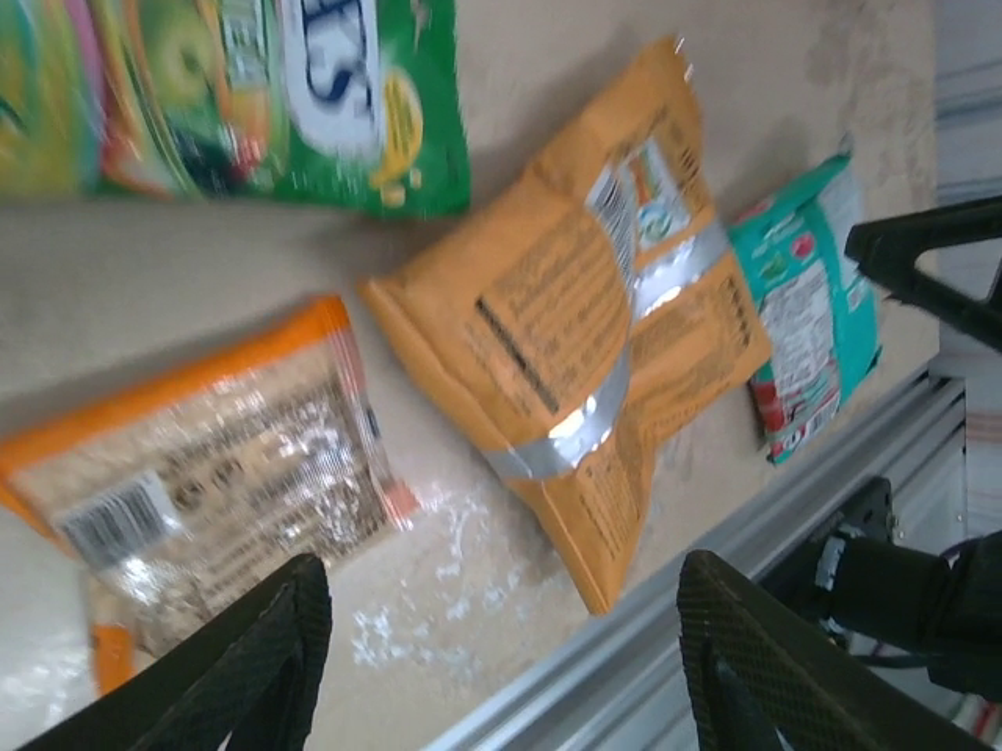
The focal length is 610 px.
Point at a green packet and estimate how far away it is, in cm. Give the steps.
Pixel: (816, 304)
Opposite edges: (791, 182), (825, 423)
Size in pixels = √((825 − 791)² + (423 − 182)²) = 243 px
True size ≈ 13.7 cm
Depth = focal length × true size / size in pixels = 610 × 13.7 / 243 = 34.4 cm
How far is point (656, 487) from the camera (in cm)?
30.0
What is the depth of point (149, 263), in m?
0.159
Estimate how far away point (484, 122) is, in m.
0.222
